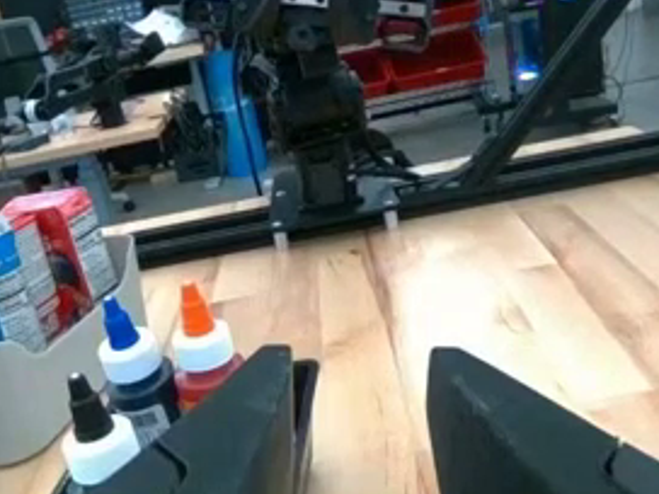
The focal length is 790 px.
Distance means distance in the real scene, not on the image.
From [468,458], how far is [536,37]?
4.386 meters

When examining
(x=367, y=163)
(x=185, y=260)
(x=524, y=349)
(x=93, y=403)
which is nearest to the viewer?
(x=93, y=403)

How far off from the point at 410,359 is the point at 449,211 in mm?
287

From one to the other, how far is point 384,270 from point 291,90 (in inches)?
7.35

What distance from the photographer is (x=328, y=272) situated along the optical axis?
67.8 centimetres

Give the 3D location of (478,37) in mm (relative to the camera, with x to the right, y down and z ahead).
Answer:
(878, -1244, 4712)

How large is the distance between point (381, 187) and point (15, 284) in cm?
39.2

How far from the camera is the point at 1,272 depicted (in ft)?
1.627

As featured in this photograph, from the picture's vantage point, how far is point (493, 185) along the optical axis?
0.769 metres

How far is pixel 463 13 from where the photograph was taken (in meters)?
4.508

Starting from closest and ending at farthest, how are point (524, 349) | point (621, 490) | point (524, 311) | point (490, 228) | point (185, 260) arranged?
point (621, 490), point (524, 349), point (524, 311), point (490, 228), point (185, 260)

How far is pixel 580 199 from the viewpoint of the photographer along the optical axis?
733 mm

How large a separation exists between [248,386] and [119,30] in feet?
8.188

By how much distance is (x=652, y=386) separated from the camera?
1.425 ft

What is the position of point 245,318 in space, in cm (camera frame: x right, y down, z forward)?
(-6.7, 5.7, 61.9)

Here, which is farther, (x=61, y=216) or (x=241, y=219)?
(x=241, y=219)

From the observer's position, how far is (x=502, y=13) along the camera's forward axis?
4.295 metres

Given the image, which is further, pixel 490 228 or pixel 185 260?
pixel 185 260

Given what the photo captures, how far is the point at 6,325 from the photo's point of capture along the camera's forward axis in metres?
0.500

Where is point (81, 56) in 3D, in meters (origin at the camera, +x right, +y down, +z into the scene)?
(-0.730, -0.558, 2.268)

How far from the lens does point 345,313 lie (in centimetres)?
59.6

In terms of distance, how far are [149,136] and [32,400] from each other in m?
1.677

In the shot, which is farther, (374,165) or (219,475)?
(374,165)
